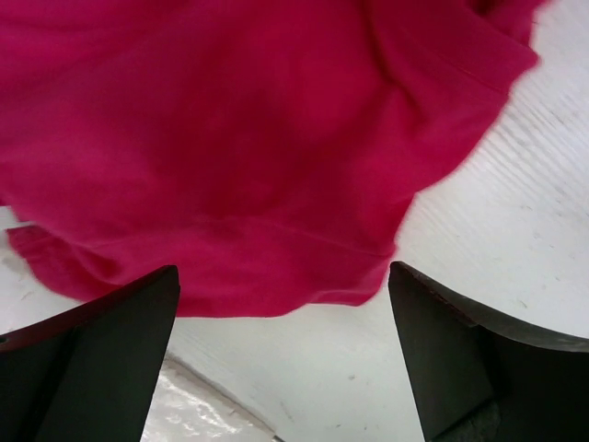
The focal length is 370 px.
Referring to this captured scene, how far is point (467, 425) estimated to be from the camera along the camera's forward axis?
80 millimetres

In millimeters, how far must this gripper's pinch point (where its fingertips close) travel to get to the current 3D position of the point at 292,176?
45

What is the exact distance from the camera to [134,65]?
0.131m

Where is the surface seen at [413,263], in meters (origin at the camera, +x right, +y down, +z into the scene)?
(0.064, 0.022, 0.199)

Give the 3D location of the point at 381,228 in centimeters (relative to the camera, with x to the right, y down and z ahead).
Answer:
(3.8, 0.2, 16.5)

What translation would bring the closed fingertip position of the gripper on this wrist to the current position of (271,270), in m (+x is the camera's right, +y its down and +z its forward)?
(-0.008, 0.005, 0.040)

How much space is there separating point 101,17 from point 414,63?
12.4cm

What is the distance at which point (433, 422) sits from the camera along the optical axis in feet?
0.332

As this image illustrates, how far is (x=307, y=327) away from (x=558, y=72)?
7.10 inches

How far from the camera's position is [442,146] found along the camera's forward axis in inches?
6.42

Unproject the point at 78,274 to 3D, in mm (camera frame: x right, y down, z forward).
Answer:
(-119, 28, 196)

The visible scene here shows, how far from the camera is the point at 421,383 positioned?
11.0 centimetres

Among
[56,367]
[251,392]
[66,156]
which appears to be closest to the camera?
[56,367]

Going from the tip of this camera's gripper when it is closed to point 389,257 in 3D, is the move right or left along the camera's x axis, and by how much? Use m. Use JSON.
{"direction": "right", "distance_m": 0.048}

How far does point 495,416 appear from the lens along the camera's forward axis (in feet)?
0.227

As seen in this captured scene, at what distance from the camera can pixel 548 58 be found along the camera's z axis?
0.528 ft

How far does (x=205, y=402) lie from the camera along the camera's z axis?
242mm

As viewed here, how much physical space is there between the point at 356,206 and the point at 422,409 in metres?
0.083

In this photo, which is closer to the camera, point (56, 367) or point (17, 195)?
point (56, 367)

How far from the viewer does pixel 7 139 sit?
0.137m

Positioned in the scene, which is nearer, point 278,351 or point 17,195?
point 17,195

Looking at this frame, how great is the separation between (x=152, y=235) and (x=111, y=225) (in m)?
0.018

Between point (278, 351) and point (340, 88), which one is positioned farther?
point (278, 351)

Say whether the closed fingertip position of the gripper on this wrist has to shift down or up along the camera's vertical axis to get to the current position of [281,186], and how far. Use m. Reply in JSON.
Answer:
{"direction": "up", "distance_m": 0.036}

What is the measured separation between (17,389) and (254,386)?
0.626ft

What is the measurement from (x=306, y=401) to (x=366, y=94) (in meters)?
0.192

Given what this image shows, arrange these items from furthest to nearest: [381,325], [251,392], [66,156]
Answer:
1. [251,392]
2. [381,325]
3. [66,156]
